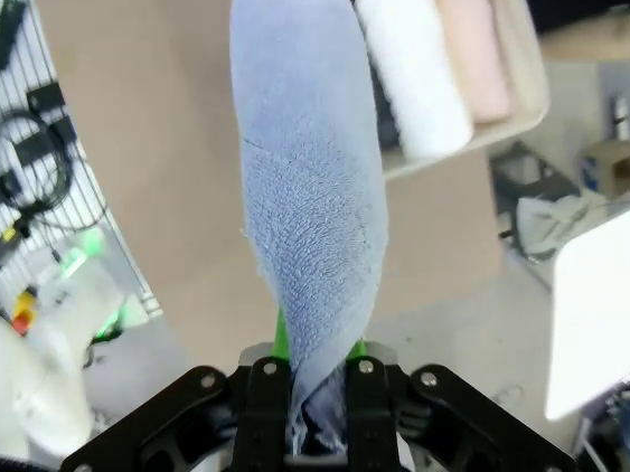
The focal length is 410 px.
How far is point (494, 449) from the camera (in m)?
0.074
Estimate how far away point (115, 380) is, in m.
1.838
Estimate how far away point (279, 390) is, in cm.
9.7
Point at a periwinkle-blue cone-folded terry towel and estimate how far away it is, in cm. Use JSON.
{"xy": [311, 164], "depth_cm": 12.8}
